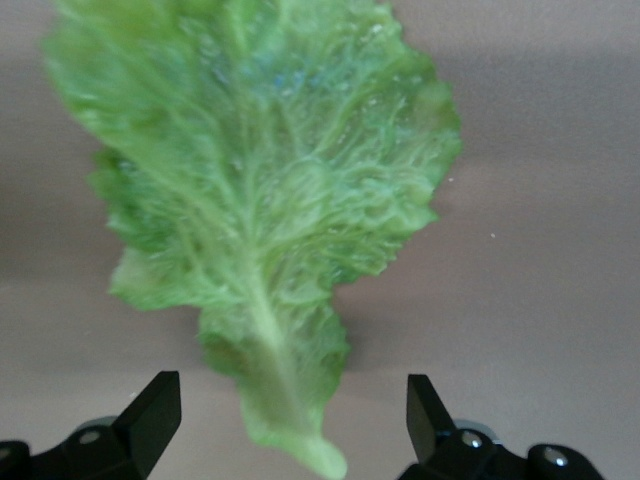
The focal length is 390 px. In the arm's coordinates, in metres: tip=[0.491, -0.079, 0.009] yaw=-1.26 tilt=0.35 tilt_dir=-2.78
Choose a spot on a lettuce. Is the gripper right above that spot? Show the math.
Lettuce: pixel (281, 140)
Spot straight below the gripper: (296, 382)
Offset right in the picture ≈ 0.000 m
Offset up in the picture ≈ 0.103 m
Picture right, in the arm's axes = (cos(yaw), sin(yaw)) = (cos(-1.26), sin(-1.26)) = (0.306, -0.952)
Picture up, in the arm's axes = (-sin(yaw), cos(yaw)) = (0.952, 0.306)
Move = offset right × picture right + offset up × picture up = 0.000 × (0.306, -0.952) + 0.103 × (0.952, 0.306) = (0.098, 0.032) m
Target = tip + move = (0.491, -0.079) + (0.098, 0.032) = (0.589, -0.047) m
Distance to move = √(0.098² + 0.032²) = 0.103 m
Lined up (within 0.02 m)? 0.103 ≥ 0.02, so no
